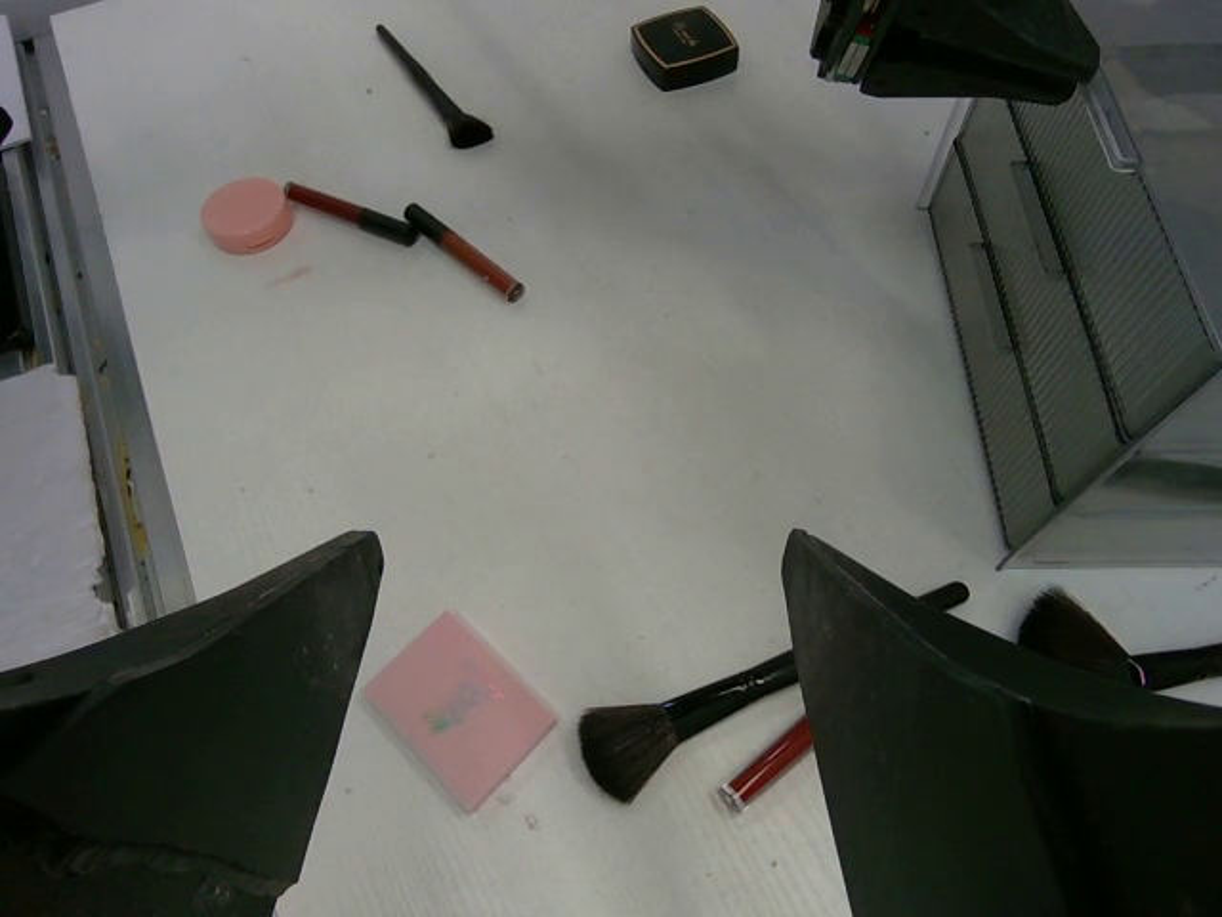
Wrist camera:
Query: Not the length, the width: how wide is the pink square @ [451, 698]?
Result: 7.5 cm wide.
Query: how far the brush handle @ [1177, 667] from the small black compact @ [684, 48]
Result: Around 49.1 cm.
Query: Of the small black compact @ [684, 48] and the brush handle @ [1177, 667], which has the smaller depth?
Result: Should be the brush handle.
